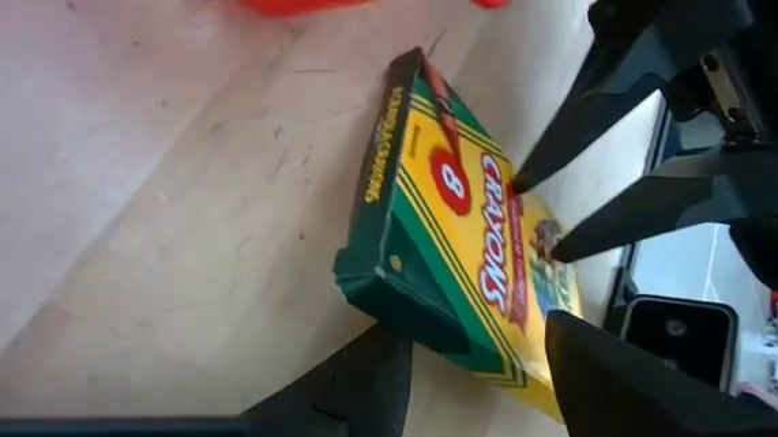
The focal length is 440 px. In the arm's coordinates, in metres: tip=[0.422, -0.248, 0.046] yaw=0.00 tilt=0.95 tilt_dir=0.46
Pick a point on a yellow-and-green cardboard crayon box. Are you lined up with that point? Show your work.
Yellow-and-green cardboard crayon box: pixel (463, 232)
Where the gripper would land if it went straight down: (480, 324)
Error right in the picture ≈ -0.004 m
Error up in the picture ≈ 0.023 m
Picture right, in the arm's axes = (cos(yaw), sin(yaw)) = (cos(0.00), sin(0.00)) = (1.000, 0.000)
Picture up, in the arm's axes = (-sin(yaw), cos(yaw)) = (0.000, 1.000)
Move = error right · picture right + error up · picture up = -0.004 · (1.000, 0.000) + 0.023 · (0.000, 1.000) = (-0.004, 0.023) m
Goal = tip + move = (0.422, -0.248) + (-0.004, 0.023) = (0.418, -0.225) m
Distance to move = √((-0.004)² + 0.023²) = 0.023 m
Lined up (within 0.02 m)? 0.023 ≥ 0.02, so no
